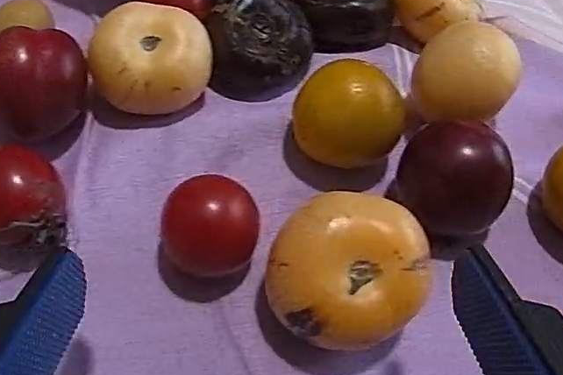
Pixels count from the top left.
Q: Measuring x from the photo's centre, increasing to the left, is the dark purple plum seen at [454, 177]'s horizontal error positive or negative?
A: negative
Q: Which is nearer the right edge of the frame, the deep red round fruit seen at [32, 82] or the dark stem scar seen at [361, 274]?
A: the dark stem scar
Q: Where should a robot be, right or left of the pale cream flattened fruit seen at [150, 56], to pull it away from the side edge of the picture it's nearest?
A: right
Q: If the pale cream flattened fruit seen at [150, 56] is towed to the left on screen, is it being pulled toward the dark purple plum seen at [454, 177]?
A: no
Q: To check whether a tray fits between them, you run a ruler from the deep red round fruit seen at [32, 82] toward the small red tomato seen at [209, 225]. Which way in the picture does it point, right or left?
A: right
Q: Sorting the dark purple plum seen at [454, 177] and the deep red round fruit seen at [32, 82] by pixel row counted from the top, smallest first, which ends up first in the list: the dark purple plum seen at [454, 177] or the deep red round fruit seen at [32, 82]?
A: the deep red round fruit
